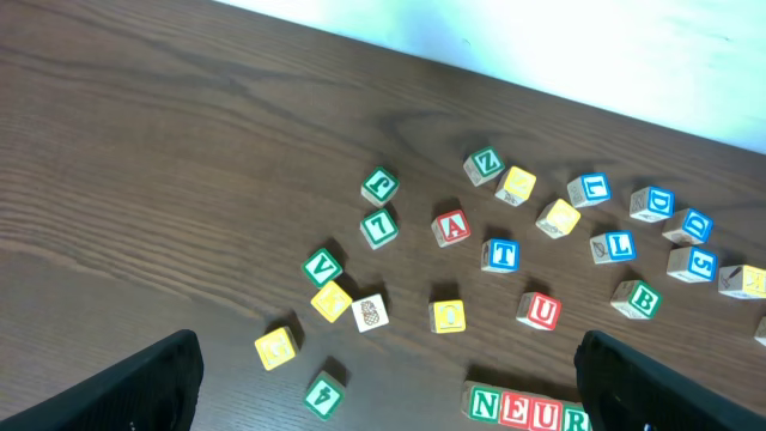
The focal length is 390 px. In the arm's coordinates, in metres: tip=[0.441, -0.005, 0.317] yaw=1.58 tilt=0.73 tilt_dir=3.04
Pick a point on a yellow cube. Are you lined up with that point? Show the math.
Yellow cube: pixel (330, 301)
Where the gripper would land if it went straight down: (353, 330)
Offset right in the picture ≈ -0.024 m
Offset up in the picture ≈ 0.028 m
Picture right, in the arm's axes = (cos(yaw), sin(yaw)) = (cos(1.58), sin(1.58)) = (-0.009, 1.000)
Picture up, in the arm's axes = (-sin(yaw), cos(yaw)) = (-1.000, -0.009)
Move = offset right × picture right + offset up × picture up = -0.024 × (-0.009, 1.000) + 0.028 × (-1.000, -0.009) = (-0.028, -0.024) m
New position = tip + move = (0.441, -0.005) + (-0.028, -0.024) = (0.413, -0.029) m
Length of the move = √((-0.028)² + (-0.024)²) = 0.037 m
Lined up (within 0.02 m)? 0.037 ≥ 0.02, so no
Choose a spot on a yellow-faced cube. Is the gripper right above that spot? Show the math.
Yellow-faced cube: pixel (275, 345)
Where the gripper would land if it went straight down: (353, 330)
Offset right in the picture ≈ -0.073 m
Offset up in the picture ≈ -0.014 m
Picture right, in the arm's axes = (cos(yaw), sin(yaw)) = (cos(1.58), sin(1.58)) = (-0.009, 1.000)
Picture up, in the arm's axes = (-sin(yaw), cos(yaw)) = (-1.000, -0.009)
Move = offset right × picture right + offset up × picture up = -0.073 × (-0.009, 1.000) + (-0.014) × (-1.000, -0.009) = (0.015, -0.073) m
New position = tip + move = (0.441, -0.005) + (0.015, -0.073) = (0.456, -0.078) m
Length of the move = √(0.015² + (-0.073)²) = 0.075 m
Lined up (within 0.02 m)? 0.075 ≥ 0.02, so no
